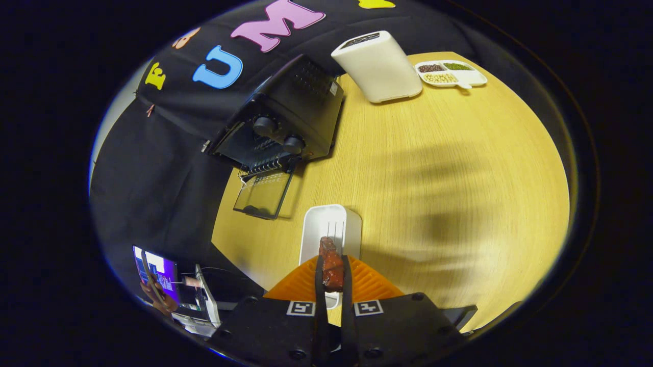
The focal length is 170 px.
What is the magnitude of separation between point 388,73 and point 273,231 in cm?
43.6

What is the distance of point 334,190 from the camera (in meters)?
0.290

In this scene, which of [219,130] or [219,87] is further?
[219,130]

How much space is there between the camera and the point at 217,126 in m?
0.893

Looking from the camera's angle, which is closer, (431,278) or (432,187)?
(431,278)

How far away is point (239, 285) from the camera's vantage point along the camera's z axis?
106.8cm

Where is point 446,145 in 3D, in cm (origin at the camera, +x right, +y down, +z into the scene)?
(16.9, -7.6, 19.5)

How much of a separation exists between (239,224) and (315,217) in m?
0.394

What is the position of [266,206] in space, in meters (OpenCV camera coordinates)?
(-0.163, 0.047, 0.394)

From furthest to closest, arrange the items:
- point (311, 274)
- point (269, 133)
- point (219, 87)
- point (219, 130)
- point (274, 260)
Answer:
1. point (219, 130)
2. point (219, 87)
3. point (274, 260)
4. point (269, 133)
5. point (311, 274)

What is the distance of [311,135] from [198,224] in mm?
1318

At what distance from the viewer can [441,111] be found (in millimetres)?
211

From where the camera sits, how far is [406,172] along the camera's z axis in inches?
8.78

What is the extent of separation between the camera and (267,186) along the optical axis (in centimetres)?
43.3

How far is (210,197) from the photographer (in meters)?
1.065

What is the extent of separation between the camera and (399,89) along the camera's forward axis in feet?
0.745

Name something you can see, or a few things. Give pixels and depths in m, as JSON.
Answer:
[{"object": "table", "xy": [449, 168], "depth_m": 0.183}]

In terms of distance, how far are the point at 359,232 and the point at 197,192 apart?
1322mm
